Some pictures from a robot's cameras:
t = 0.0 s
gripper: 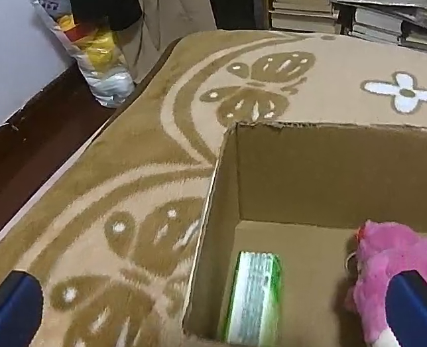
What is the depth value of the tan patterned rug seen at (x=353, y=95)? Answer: 46.2 centimeters
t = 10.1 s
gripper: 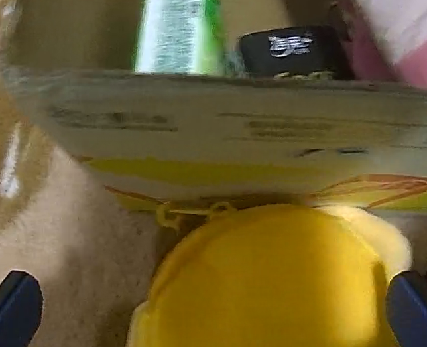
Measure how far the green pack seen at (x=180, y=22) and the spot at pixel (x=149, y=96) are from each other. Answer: 7.5 centimeters
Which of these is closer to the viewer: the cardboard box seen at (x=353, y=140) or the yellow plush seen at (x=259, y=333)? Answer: The cardboard box
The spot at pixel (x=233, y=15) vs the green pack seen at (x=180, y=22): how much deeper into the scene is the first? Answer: 6.7 centimeters
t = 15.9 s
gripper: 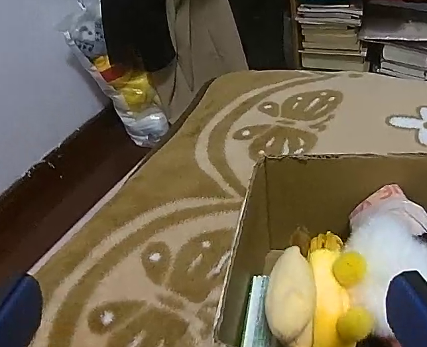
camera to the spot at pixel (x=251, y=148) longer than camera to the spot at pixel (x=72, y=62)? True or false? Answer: False
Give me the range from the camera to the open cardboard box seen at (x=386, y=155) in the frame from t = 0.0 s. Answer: 25.7 centimeters
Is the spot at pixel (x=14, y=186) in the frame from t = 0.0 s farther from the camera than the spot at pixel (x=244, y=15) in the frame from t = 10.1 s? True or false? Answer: True
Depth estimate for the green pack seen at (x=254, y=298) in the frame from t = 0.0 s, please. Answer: 23.4 centimeters
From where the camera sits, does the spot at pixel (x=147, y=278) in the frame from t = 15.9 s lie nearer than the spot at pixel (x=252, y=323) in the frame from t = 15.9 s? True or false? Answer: False
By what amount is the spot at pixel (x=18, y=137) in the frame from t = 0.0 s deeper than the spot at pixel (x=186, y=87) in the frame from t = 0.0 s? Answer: 62.2 centimeters
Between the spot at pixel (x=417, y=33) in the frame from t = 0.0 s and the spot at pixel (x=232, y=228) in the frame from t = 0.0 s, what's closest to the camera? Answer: The spot at pixel (x=232, y=228) in the frame from t = 0.0 s
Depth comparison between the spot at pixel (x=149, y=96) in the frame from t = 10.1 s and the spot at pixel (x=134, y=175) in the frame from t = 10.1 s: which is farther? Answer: The spot at pixel (x=134, y=175) in the frame from t = 10.1 s
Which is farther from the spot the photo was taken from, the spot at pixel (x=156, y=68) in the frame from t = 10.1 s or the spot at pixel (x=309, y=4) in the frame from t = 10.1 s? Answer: The spot at pixel (x=309, y=4) in the frame from t = 10.1 s
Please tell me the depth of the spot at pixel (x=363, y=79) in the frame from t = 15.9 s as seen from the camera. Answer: 59.3 centimeters
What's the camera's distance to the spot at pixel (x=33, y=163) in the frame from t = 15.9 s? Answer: 117.6 centimeters
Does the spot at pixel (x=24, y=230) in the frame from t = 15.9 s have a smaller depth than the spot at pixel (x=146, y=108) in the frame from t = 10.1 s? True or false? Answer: False
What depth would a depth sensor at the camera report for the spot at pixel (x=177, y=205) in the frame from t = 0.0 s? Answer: 38.1 centimeters
